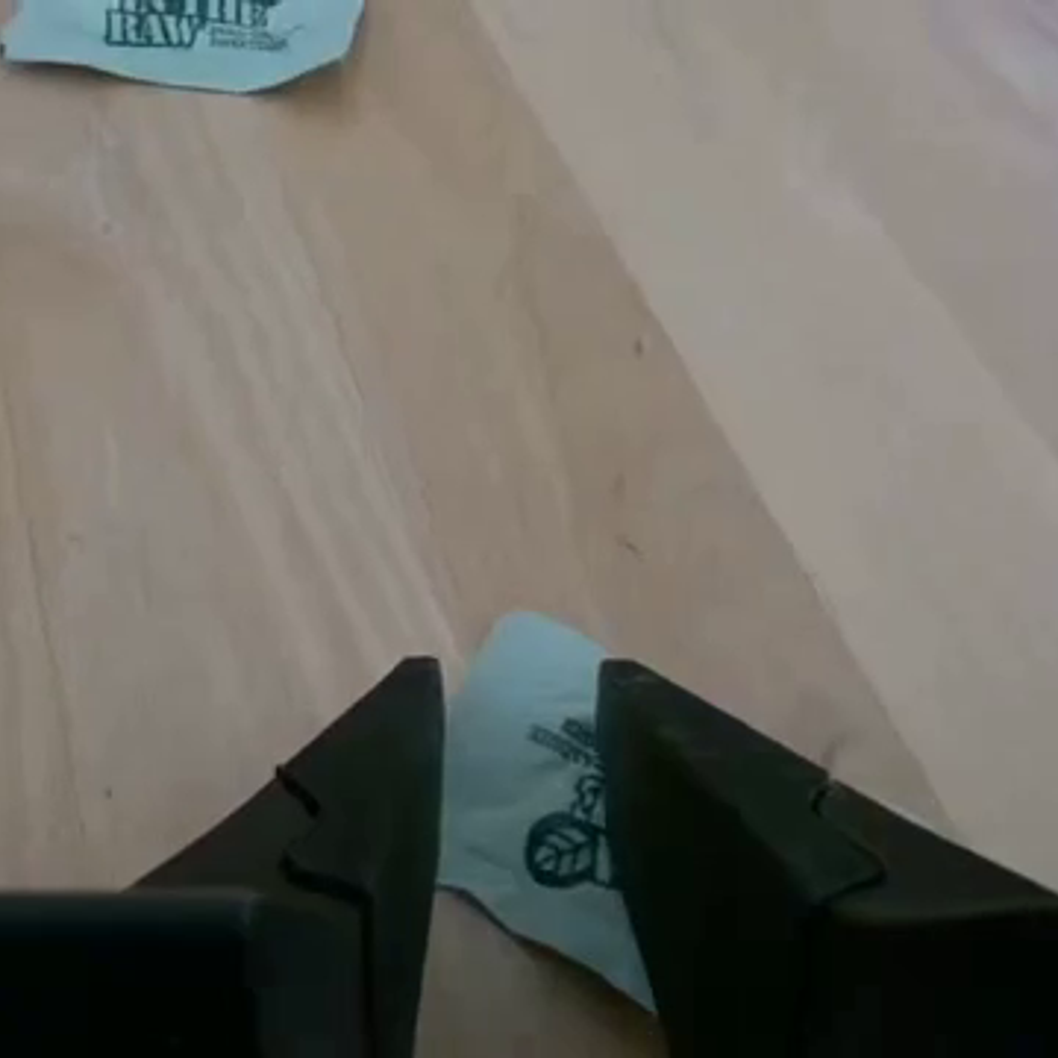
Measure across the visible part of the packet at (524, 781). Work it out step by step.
Physical span ≈ 3.7 cm
Endpoints: (502, 617), (547, 946)
Apparent span = √((547 - 502)² + (946 - 617)²) = 332 px
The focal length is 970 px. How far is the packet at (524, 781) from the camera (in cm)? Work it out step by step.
Distance from the camera = focal length × physical span / apparent span = 970 × 3.7 / 332 = 10.8 cm
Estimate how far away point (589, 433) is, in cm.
13.3
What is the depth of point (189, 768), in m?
0.106
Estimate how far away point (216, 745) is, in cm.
10.7
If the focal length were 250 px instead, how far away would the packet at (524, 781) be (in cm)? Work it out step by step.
Distance from the camera = focal length × physical span / apparent span = 250 × 3.7 / 332 = 2.8 cm
